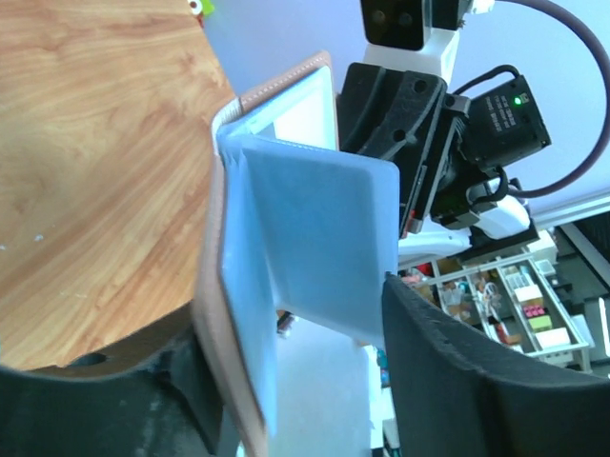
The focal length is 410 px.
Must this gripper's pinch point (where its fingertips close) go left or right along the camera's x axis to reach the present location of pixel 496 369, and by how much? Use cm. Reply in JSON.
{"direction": "right", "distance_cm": 2.9}

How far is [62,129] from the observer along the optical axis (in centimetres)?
32.6

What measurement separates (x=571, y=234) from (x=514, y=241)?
517.1 centimetres

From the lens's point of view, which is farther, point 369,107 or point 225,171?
point 369,107

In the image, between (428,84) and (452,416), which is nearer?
(452,416)

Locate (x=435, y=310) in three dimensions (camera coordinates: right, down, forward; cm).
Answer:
(3.4, 2.1, 10.5)

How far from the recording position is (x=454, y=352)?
0.079 meters

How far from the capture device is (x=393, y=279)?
132 mm

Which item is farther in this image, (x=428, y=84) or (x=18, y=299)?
(x=18, y=299)

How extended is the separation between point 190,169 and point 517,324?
460.2 cm

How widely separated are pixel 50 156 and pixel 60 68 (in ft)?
0.291

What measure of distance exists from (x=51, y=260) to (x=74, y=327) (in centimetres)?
4.8

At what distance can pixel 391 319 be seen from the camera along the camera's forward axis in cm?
12.5

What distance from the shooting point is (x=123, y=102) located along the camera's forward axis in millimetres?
407

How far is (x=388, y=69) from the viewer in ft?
0.812

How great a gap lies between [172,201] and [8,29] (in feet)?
0.624

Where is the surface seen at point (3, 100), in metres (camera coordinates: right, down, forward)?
(-0.207, -0.088, 0.286)

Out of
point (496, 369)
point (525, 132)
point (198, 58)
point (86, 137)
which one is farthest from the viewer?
point (198, 58)

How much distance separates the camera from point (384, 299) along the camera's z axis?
5.43 inches

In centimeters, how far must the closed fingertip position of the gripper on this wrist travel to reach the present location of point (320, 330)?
58.5

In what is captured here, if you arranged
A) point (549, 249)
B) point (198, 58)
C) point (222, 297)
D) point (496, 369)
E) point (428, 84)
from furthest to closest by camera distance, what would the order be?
point (549, 249)
point (198, 58)
point (428, 84)
point (222, 297)
point (496, 369)

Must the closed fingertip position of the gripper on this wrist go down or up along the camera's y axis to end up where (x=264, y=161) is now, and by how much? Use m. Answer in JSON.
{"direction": "up", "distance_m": 0.039}

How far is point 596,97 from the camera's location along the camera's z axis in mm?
656

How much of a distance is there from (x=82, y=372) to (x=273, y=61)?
71.7cm

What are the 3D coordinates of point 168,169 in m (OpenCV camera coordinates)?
(-0.146, -0.062, 0.443)

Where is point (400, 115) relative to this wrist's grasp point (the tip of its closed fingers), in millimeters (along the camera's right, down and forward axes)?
(52, -83, 82)

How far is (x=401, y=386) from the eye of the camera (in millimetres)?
113
